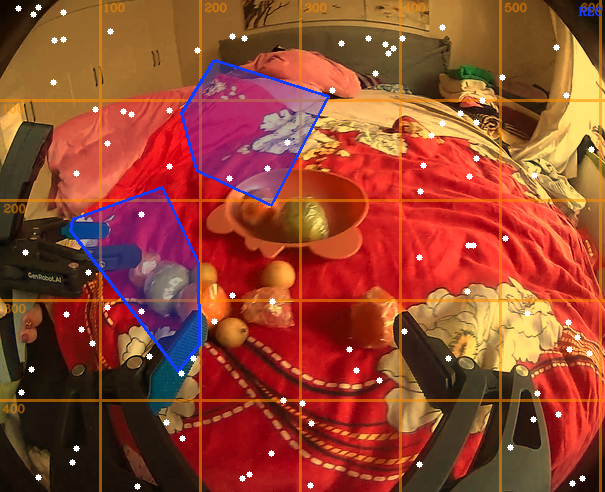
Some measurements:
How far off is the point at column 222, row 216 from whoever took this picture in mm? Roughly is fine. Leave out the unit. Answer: 234
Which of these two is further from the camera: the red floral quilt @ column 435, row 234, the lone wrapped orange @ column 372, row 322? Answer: red floral quilt
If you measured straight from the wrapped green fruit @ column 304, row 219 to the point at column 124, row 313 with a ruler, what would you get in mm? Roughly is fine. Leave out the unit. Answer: 193
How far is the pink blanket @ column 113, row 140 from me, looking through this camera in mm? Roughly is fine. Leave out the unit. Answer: 339
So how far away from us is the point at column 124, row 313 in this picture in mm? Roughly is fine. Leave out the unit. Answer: 167
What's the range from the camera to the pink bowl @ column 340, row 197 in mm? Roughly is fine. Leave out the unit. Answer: 258
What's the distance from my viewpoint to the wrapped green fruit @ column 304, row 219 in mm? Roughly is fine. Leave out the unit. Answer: 199
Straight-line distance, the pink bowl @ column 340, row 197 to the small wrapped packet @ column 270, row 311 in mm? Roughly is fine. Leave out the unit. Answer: 159
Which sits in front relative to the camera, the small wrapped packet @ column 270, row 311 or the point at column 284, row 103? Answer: small wrapped packet @ column 270, row 311
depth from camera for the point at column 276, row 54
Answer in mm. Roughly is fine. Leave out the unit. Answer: 733
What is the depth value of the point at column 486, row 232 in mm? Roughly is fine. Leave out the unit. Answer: 199
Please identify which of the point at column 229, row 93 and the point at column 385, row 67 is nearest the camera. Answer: point at column 229, row 93
